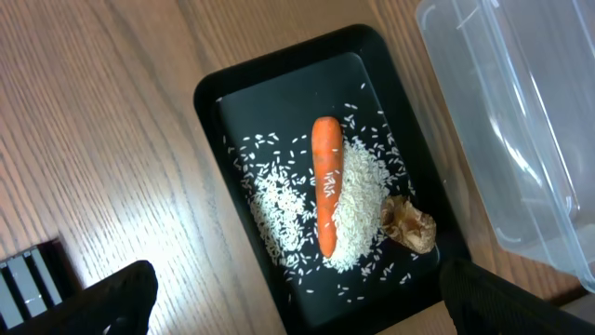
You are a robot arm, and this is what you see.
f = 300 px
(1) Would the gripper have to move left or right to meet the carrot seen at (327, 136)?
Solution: Right
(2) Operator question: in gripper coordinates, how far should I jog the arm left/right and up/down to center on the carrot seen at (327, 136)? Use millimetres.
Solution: Right by 27 millimetres, then down by 27 millimetres
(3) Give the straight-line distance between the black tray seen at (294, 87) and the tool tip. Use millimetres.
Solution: 244 millimetres
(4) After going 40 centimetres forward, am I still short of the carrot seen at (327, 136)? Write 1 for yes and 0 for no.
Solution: 0
